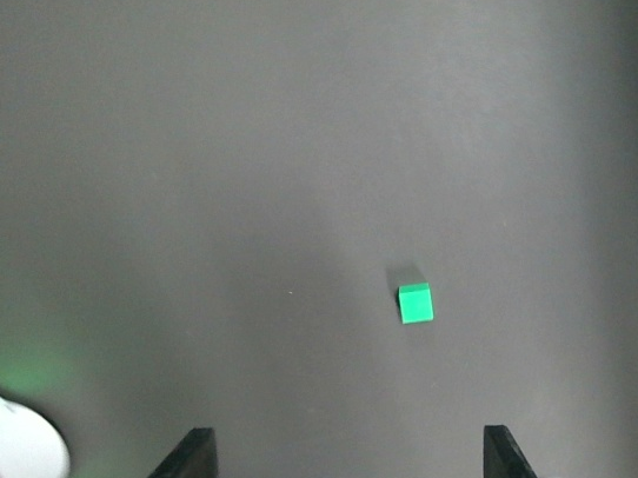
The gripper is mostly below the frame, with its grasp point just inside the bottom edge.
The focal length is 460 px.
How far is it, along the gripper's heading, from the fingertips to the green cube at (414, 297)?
That'd be 37.3 centimeters.

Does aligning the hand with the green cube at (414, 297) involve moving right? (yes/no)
Yes.

